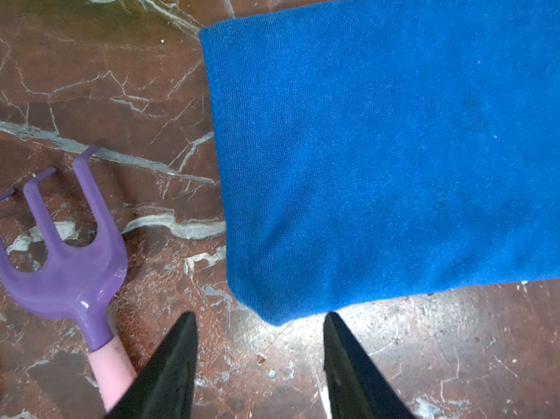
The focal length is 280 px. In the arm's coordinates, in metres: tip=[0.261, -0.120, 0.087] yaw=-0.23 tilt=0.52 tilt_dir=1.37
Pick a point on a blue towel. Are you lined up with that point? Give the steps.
Blue towel: at (435, 125)
Going straight down, the gripper lands at: (260, 268)
Gap right in the picture ≈ 0.110 m
Gap up in the picture ≈ 0.081 m
Picture right, in the arm's axes = (cos(yaw), sin(yaw)) = (cos(-0.23), sin(-0.23)) = (0.974, -0.228)
Picture up, in the arm's axes = (-sin(yaw), cos(yaw)) = (0.228, 0.974)
Move = gap right · picture right + gap up · picture up = 0.110 · (0.974, -0.228) + 0.081 · (0.228, 0.974) = (0.126, 0.054) m
Target = tip + move = (0.261, -0.120) + (0.126, 0.054) = (0.387, -0.066) m
Distance to move = √(0.126² + 0.054²) = 0.137 m
Lined up (within 0.02 m)? 0.137 ≥ 0.02, so no
